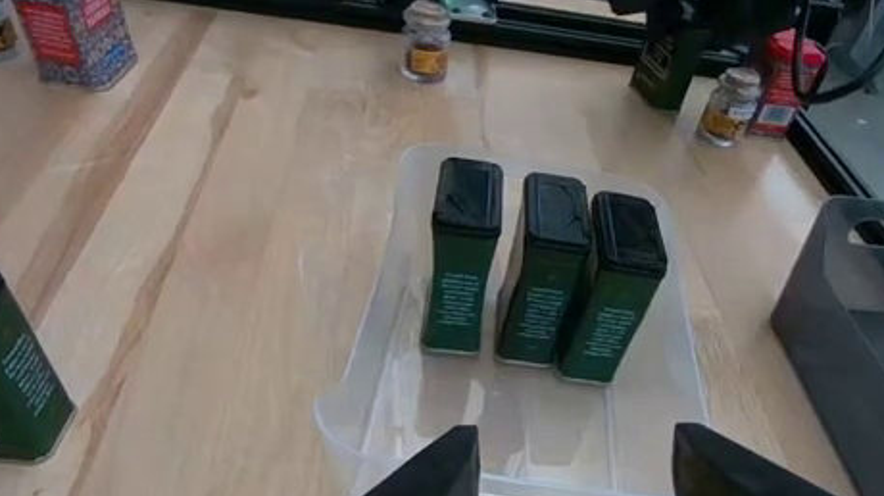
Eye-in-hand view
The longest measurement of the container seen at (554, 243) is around 10 cm.
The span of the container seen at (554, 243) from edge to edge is 3 cm.
